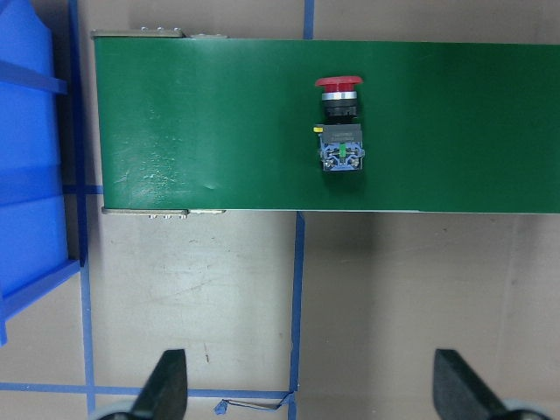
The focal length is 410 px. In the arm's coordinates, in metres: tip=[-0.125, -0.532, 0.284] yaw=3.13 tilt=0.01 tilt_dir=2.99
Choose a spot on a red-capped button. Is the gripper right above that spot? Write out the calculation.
Red-capped button: at (341, 83)
Spot straight below the gripper: (292, 233)
Gap right in the picture ~ 0.042 m
Gap up in the picture ~ 0.145 m
Picture right, in the arm's axes = (cos(yaw), sin(yaw)) = (cos(3.13), sin(3.13)) = (-1.000, 0.012)
Picture up, in the arm's axes = (-sin(yaw), cos(yaw)) = (-0.012, -1.000)
Move = gap right * picture right + gap up * picture up = 0.042 * (-1.000, 0.012) + 0.145 * (-0.012, -1.000) = (-0.044, -0.144) m
Goal = tip + move = (-0.125, -0.532) + (-0.044, -0.144) = (-0.169, -0.676) m
Length of the move = sqrt((-0.044)**2 + (-0.144)**2) = 0.151 m
Lined up (within 0.02 m)? 0.151 >= 0.02, so no
